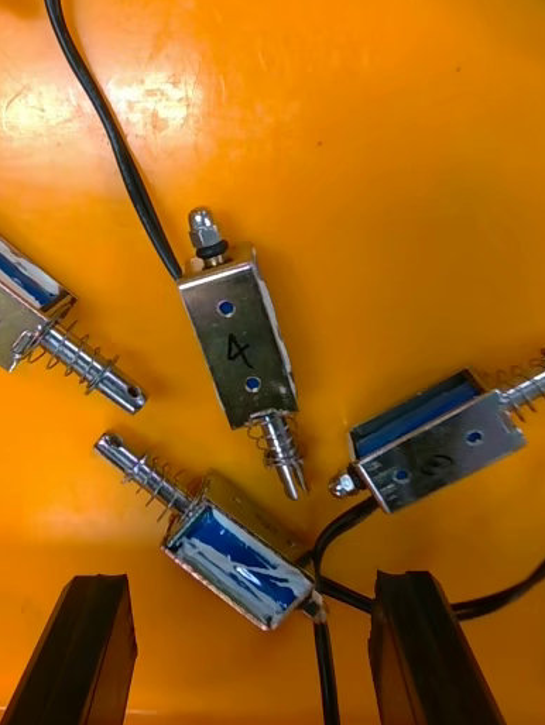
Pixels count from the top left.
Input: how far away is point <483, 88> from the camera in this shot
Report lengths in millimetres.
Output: Approximately 96 mm.
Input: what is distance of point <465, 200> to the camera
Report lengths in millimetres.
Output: It's roughly 103 mm from the lens.
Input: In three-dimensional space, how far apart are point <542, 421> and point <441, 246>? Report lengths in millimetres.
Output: They're about 44 mm apart.
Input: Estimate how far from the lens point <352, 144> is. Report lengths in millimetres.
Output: Close to 99 mm.
